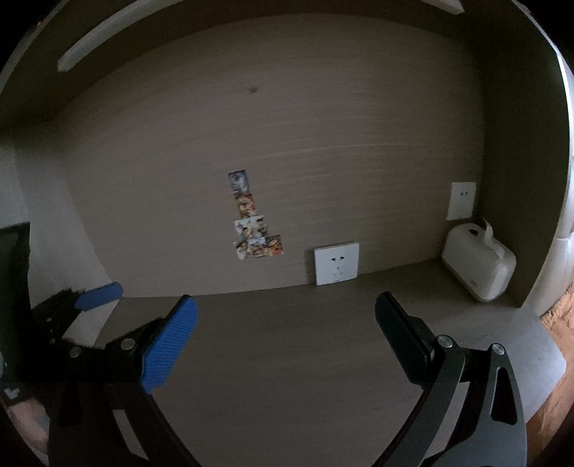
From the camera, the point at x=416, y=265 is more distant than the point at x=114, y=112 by 17.5 centimetres.
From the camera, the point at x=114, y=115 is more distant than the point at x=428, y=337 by 19.1 centimetres.
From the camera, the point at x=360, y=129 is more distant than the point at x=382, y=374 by 6.1 centimetres.
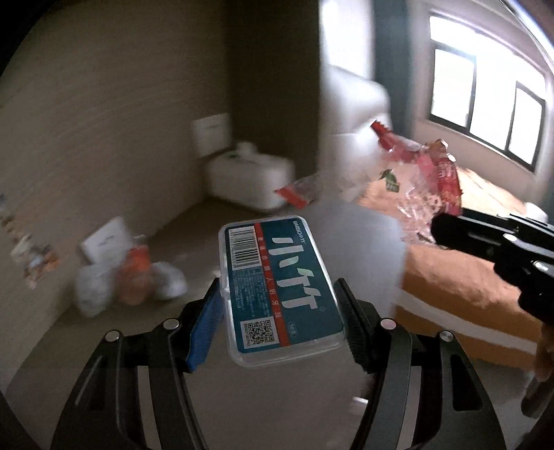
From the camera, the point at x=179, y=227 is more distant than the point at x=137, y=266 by 15.3 centimetres.
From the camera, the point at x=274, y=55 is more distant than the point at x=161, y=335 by 24.6 centimetres.
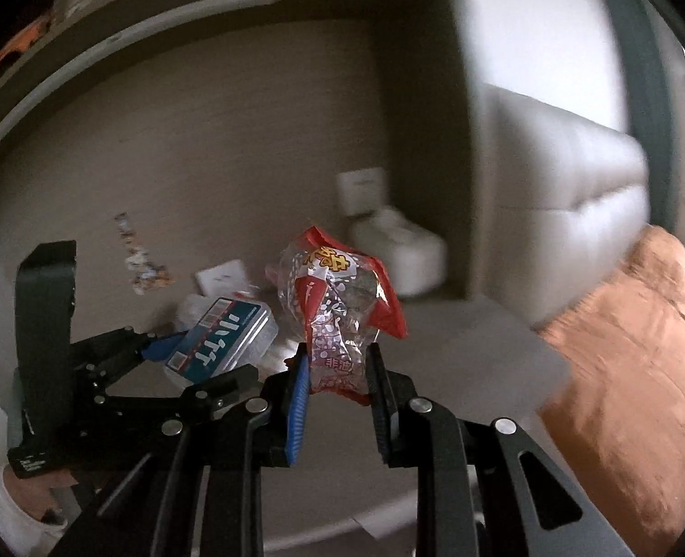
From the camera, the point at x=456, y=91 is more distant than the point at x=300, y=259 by 15.5 centimetres.
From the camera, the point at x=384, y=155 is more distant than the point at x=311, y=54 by 13.6 centimetres.
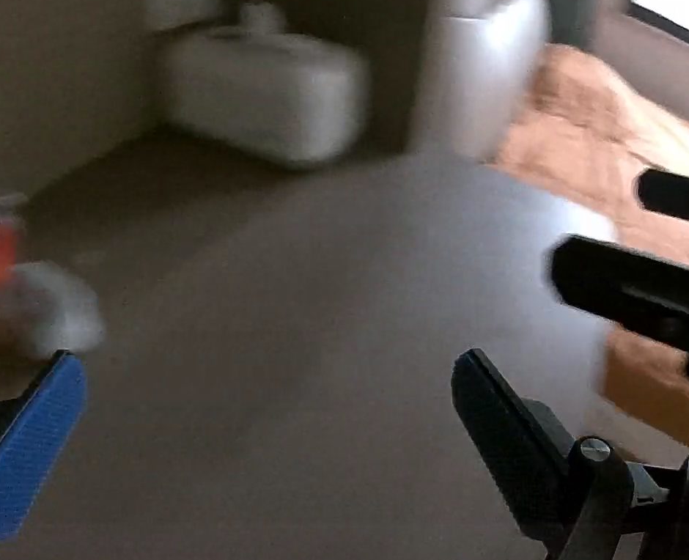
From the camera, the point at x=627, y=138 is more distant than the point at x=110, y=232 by 93.0 centimetres.
